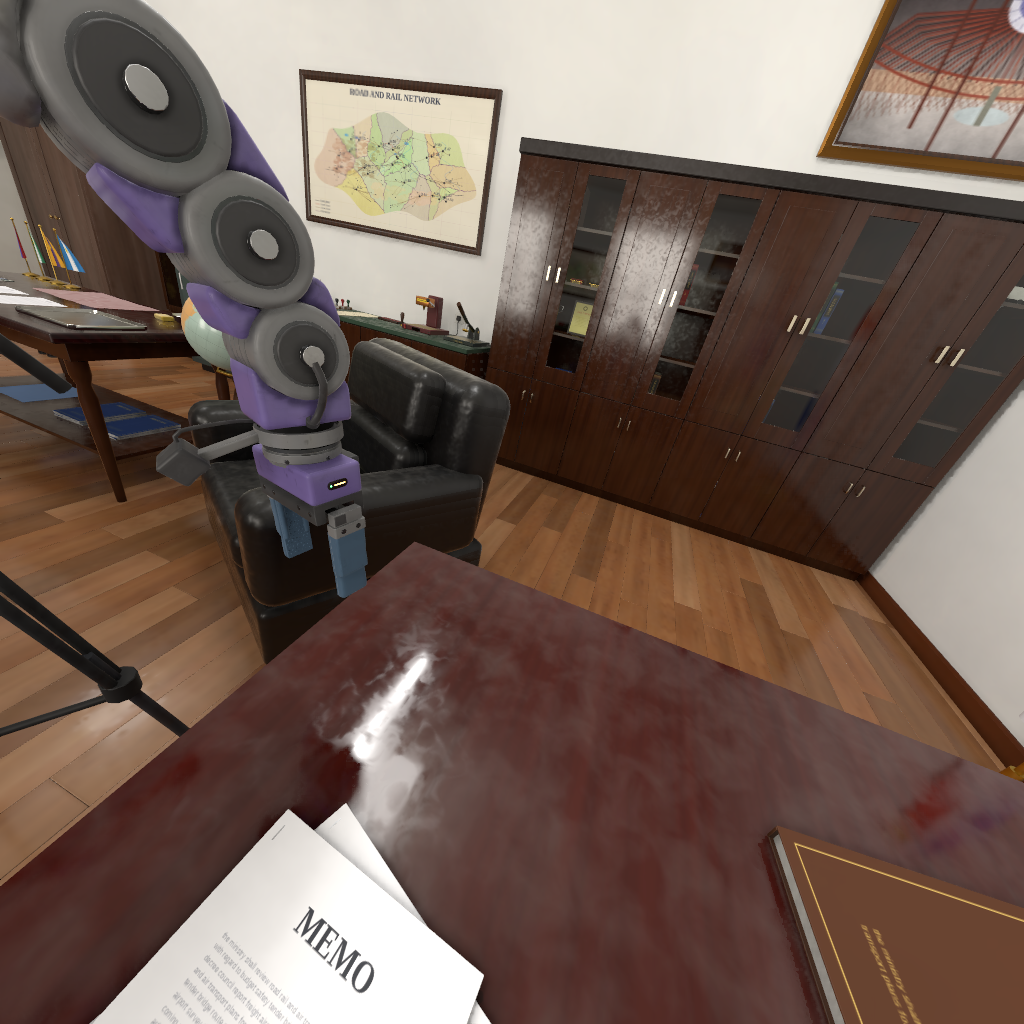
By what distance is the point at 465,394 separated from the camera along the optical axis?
1307mm

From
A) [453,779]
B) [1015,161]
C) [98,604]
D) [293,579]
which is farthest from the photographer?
[1015,161]

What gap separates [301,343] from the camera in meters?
0.276

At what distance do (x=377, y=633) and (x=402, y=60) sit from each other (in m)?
4.049

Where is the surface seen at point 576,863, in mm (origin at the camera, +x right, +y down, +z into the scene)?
(62, 339, 368)

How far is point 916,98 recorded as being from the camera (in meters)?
2.014

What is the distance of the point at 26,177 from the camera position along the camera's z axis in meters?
3.524

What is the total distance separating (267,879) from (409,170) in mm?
4001

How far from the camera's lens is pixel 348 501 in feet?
1.158

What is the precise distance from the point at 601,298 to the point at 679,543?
1.716 m

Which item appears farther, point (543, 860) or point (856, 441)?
point (856, 441)

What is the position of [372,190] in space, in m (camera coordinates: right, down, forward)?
(-1.135, -2.615, 3.101)

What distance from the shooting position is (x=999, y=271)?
6.115 ft

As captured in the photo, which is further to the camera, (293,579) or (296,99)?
(296,99)

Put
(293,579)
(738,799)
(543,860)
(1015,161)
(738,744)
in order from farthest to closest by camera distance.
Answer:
(1015,161)
(293,579)
(738,744)
(738,799)
(543,860)

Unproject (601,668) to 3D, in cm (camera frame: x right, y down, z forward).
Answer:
(13.7, 23.9, 58.2)

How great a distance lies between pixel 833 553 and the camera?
8.563ft

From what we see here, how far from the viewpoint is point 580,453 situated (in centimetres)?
293.0

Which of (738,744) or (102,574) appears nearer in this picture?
(738,744)

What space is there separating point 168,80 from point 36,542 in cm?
224.0

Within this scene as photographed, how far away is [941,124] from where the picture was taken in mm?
2020

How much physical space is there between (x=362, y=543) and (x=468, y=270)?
133.85 inches

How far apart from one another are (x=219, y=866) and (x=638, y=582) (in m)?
2.058
